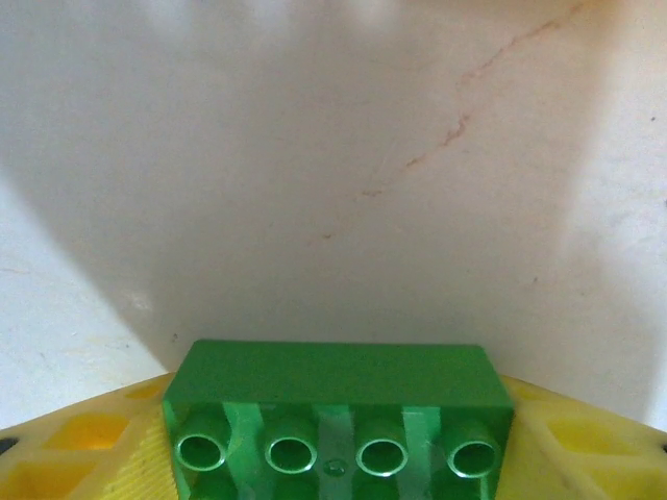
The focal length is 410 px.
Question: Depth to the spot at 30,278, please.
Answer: ~0.086 metres

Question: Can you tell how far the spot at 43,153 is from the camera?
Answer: ~0.076 metres

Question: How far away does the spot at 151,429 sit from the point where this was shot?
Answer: ~0.072 metres

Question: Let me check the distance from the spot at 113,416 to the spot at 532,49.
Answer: ~0.096 metres

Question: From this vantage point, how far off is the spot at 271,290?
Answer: ~0.086 metres

